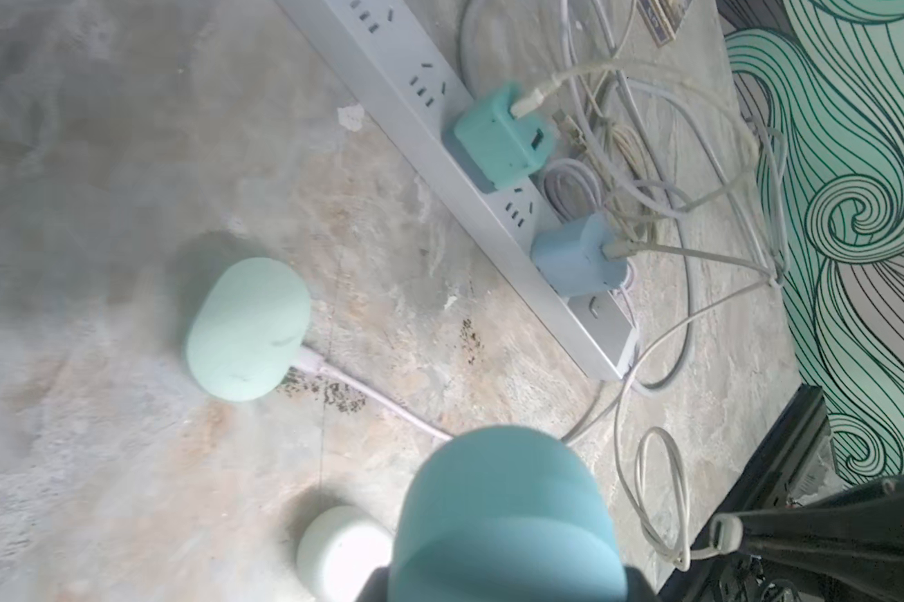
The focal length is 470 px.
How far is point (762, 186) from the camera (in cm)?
62.6
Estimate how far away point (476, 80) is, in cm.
31.8
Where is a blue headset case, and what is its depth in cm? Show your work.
Pixel: (505, 580)
Edge pixels: (389, 575), (625, 575)
Size in pixels = 625 − 389 = 236 px
Actual size ≈ 3.9 cm
Depth = focal length × actual size / size in pixels = 470 × 3.9 / 236 = 7.8 cm
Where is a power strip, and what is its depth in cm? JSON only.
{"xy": [412, 84], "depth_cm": 25.2}
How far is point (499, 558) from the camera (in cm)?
7.4
